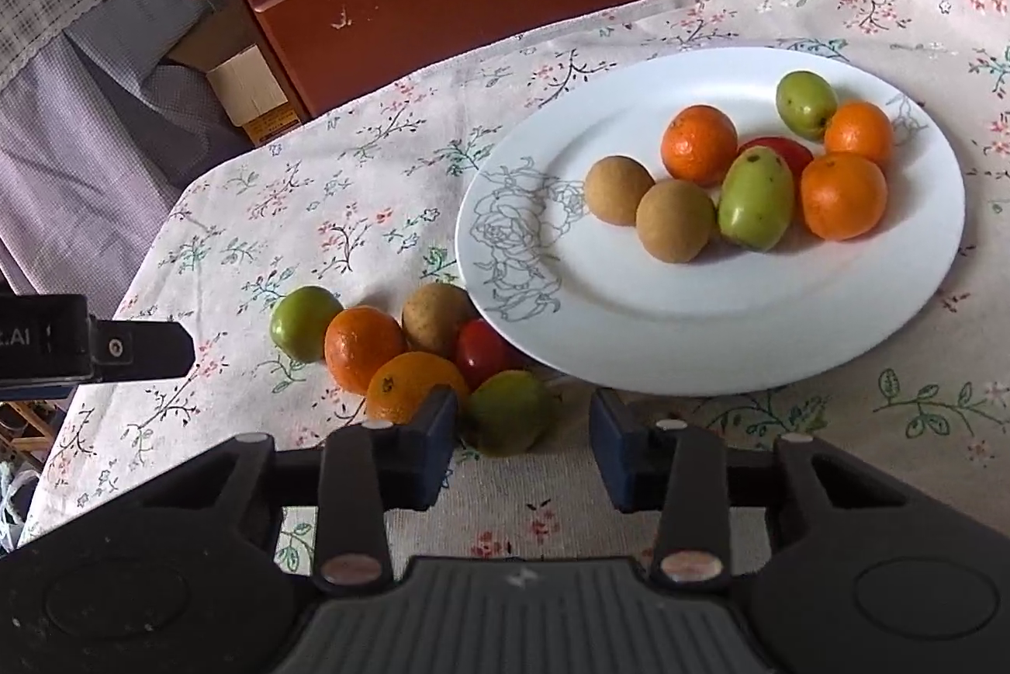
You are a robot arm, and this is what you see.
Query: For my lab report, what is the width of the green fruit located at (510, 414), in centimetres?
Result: 2.9 cm
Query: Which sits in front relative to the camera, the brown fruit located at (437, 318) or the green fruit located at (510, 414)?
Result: the green fruit
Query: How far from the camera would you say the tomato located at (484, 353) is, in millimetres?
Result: 189 mm
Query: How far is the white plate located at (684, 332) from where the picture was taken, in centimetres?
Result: 17.5 cm
